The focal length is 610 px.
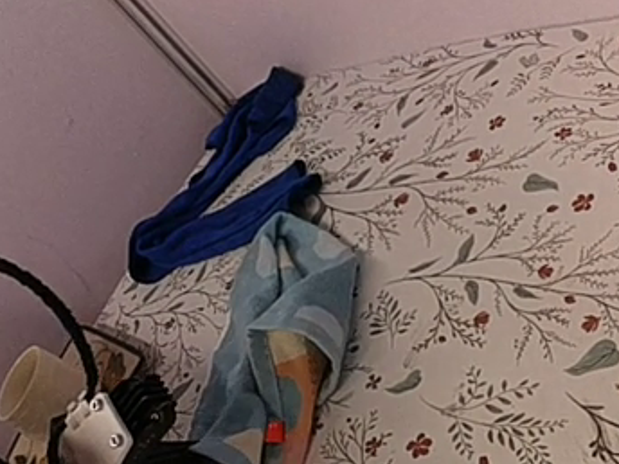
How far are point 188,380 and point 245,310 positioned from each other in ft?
0.335

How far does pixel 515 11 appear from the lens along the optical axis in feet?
1.877

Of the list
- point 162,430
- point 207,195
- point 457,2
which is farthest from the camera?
point 207,195

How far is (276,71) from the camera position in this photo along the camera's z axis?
83.7 centimetres

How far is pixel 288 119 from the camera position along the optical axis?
77.1 cm

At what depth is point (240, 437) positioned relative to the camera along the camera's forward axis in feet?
1.357

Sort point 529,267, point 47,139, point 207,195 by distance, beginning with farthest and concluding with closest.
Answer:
point 47,139
point 207,195
point 529,267

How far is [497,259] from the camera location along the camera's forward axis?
1.359 feet

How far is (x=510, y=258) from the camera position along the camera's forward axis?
408 mm

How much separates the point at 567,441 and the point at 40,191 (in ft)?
2.475

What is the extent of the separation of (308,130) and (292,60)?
153 millimetres

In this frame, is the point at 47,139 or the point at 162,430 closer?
the point at 162,430

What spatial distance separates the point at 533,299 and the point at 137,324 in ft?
1.593

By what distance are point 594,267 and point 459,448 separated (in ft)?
0.469

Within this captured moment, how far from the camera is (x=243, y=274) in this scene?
56.6 centimetres

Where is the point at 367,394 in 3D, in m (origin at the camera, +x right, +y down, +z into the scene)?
(0.039, 0.113, 0.414)

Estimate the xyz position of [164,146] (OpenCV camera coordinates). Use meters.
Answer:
(-0.227, -0.133, 0.937)

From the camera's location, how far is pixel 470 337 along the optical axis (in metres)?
0.388

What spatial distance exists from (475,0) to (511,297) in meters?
0.350

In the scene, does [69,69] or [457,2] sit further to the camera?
[69,69]

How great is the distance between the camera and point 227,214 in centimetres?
69.1

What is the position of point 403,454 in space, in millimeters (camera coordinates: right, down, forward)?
(57, 139, 363)

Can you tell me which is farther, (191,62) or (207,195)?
(191,62)
